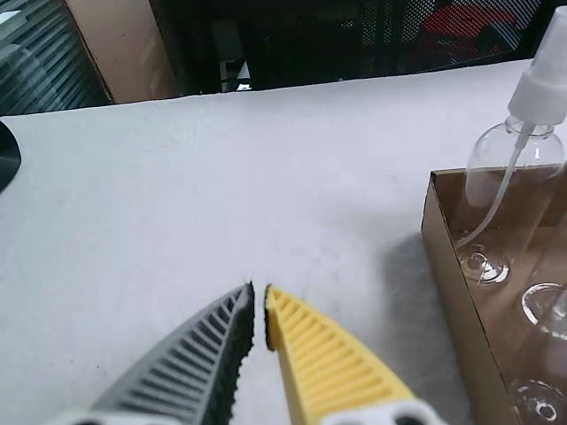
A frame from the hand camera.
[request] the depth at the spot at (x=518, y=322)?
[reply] About 22.6 cm from the camera.
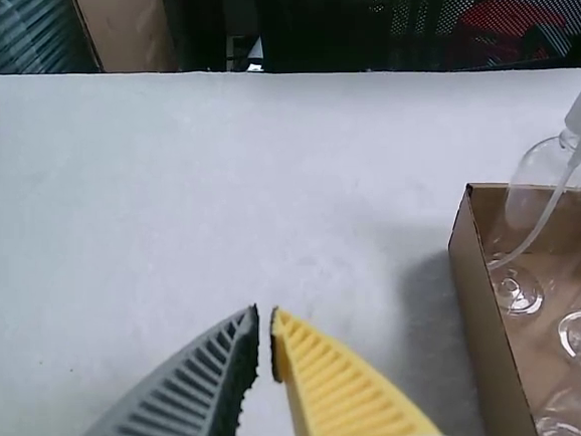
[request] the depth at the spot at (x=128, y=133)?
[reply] About 38.9 cm from the camera.
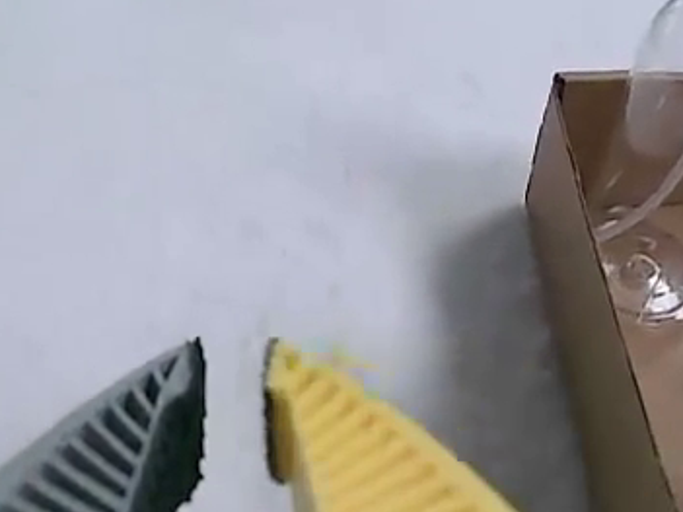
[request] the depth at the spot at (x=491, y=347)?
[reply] About 25.6 cm from the camera.
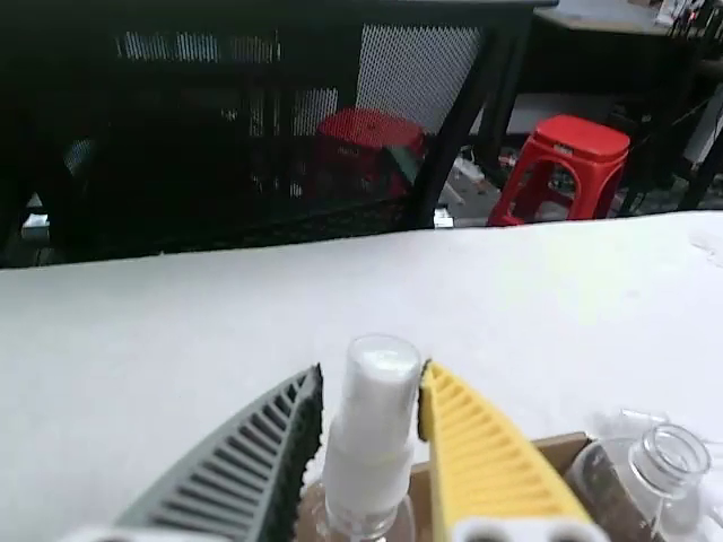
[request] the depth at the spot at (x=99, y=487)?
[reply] About 24.9 cm from the camera.
